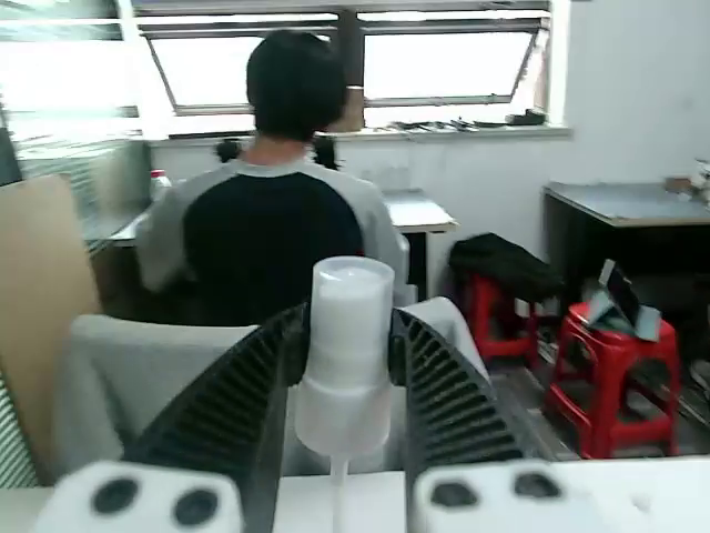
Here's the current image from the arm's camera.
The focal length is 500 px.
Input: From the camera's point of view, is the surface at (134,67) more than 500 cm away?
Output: no
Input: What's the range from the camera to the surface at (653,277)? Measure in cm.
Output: 227.8
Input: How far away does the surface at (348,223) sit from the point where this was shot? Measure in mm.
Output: 944
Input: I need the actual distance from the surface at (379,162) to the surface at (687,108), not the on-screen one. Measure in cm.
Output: 148.9
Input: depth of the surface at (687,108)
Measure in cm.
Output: 238.7
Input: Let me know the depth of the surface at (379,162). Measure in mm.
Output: 2359
